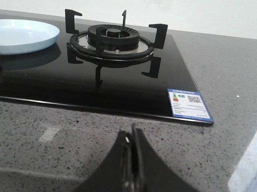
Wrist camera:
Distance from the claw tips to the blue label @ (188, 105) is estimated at 16 centimetres.
